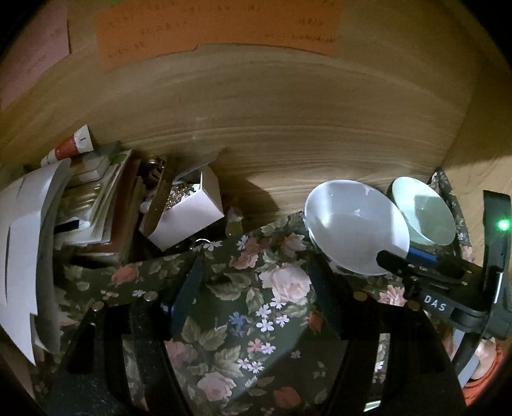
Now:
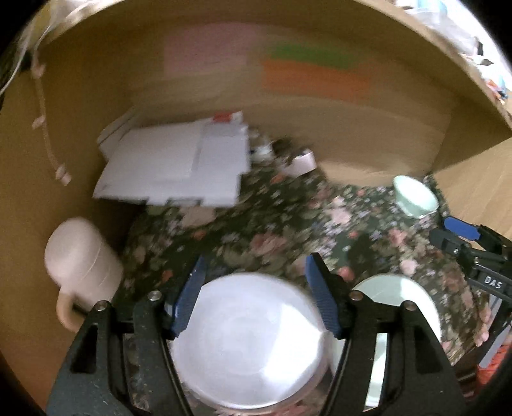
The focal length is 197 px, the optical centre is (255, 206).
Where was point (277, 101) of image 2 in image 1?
[135, 85]
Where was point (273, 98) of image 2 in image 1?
[125, 81]
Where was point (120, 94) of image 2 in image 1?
out of view
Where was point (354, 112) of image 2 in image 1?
[315, 73]
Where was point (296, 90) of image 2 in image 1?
[166, 49]
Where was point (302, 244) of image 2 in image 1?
[212, 355]
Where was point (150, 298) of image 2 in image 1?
on the gripper
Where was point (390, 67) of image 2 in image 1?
out of view
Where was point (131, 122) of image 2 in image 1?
out of view
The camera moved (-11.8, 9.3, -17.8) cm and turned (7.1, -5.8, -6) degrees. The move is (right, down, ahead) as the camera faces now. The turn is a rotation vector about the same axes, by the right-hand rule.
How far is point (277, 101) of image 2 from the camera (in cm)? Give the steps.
Match in image 1: (135, 85)
Lens distortion: too large to triangulate
Depth ≈ 31.9 cm
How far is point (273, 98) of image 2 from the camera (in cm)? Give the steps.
Match in image 1: (125, 81)
Lens distortion: too large to triangulate
Depth ≈ 31.5 cm
